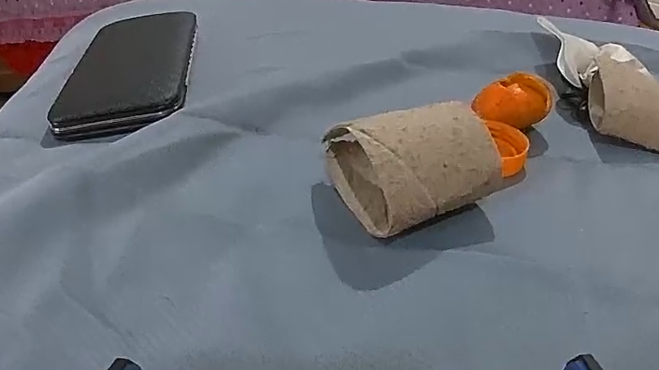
Input: For a two-finger grasp, how wide is the brown cardboard tube at pixel 402,169 in centimetres?
Output: 4.4 cm.
Input: Can u tell how long the brown cardboard tube at pixel 402,169 is
[centimetres]
Output: 6.5 cm.
Input: Find the distance between the black phone and the camera. [centimetres]
Output: 27.1 cm.
Input: What's the distance to the brown cardboard tube at pixel 402,169 from the camera position in centimetres?
Output: 17.8 cm.
